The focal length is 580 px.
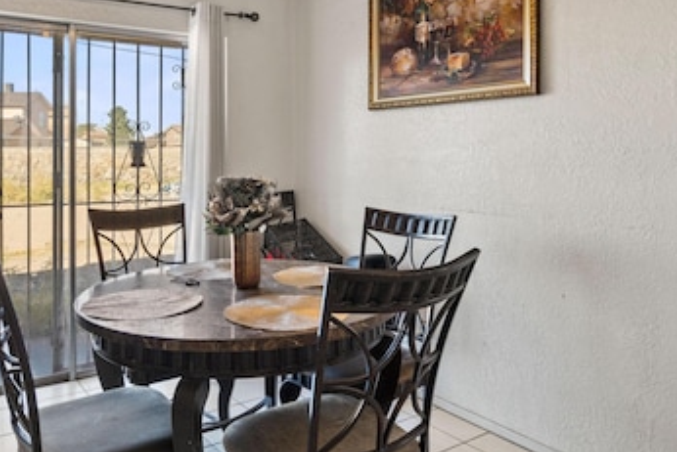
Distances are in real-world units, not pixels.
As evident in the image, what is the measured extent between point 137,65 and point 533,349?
2.68 m

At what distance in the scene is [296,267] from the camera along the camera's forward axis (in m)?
2.53

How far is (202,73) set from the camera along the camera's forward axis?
3.42m

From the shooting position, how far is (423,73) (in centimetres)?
304

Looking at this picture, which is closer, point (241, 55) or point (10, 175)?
point (10, 175)

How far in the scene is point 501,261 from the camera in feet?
9.10

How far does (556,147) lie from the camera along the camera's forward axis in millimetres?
2506

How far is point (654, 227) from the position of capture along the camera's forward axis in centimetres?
224

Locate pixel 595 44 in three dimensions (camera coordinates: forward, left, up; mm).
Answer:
(2332, -1027, 740)

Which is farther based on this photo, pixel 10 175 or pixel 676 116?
pixel 10 175

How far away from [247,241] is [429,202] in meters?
1.27

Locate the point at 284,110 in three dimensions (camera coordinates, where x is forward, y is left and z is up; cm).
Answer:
(400, 39, 83)

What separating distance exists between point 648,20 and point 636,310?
3.56 ft

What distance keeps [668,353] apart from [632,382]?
191mm

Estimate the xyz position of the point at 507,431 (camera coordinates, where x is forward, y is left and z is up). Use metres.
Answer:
(2.84, -0.76, -0.92)

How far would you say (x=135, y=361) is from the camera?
166cm

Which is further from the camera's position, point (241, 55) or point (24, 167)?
point (241, 55)

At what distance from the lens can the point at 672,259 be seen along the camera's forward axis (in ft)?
7.22

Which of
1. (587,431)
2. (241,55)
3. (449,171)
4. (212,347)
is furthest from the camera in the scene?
(241,55)

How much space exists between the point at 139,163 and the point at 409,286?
99.4 inches

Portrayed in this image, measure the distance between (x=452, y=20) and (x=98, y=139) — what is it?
211 centimetres

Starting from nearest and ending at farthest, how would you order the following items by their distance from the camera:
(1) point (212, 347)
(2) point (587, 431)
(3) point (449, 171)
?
(1) point (212, 347) → (2) point (587, 431) → (3) point (449, 171)

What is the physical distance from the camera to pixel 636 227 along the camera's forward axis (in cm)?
228
